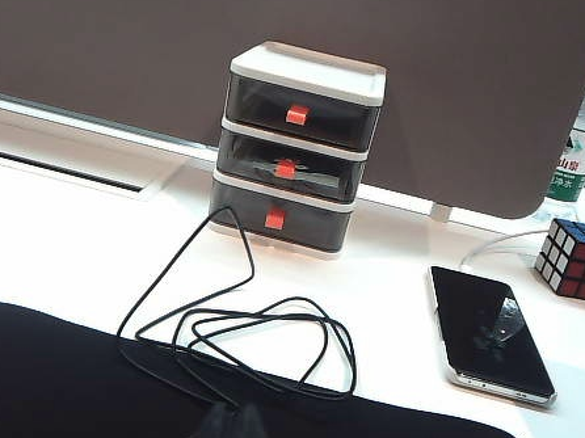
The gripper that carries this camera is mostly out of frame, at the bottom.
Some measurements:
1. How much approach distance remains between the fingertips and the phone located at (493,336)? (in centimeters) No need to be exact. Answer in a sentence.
The along-axis distance from the fingertips to the phone located at (493,336) works out to 28 centimeters.
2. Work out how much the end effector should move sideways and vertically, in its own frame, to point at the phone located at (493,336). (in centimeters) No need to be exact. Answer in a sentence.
It's 16 centimeters to the right and 25 centimeters down in the gripper's frame.
